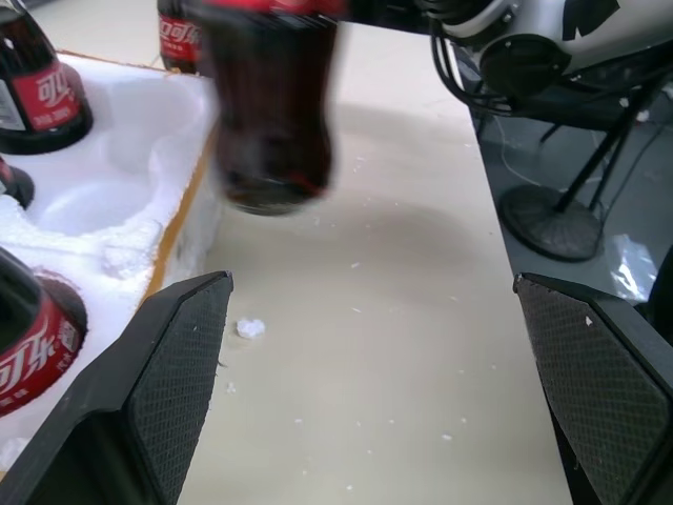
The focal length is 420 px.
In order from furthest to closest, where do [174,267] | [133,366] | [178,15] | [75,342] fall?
1. [178,15]
2. [174,267]
3. [75,342]
4. [133,366]

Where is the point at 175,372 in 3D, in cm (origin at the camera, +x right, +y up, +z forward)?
(-2.7, -2.0, 7.0)

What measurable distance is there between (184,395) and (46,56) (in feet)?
0.88

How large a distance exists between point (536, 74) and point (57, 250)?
317 millimetres

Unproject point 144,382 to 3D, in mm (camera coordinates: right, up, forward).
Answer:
(-28, -19, 60)

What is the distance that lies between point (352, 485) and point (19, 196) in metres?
0.24

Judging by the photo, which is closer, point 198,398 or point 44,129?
point 198,398

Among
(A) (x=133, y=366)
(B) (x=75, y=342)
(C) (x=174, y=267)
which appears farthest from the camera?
(C) (x=174, y=267)

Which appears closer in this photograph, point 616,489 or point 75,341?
point 616,489

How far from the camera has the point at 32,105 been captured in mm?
244

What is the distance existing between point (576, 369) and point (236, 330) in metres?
0.23

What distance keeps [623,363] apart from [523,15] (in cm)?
28.1

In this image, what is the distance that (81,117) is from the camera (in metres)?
0.27

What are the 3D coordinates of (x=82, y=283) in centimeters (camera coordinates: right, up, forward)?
(-10.8, -1.3, 17.6)

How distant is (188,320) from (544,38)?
11.93 inches

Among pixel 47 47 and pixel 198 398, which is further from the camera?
pixel 47 47

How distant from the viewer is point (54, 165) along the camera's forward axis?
0.25 meters

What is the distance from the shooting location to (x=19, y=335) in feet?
0.46

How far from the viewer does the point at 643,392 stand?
6.1 cm

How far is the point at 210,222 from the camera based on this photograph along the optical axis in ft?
0.97

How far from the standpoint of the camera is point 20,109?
0.24 meters

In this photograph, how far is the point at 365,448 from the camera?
9.33 inches

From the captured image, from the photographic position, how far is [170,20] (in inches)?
13.27
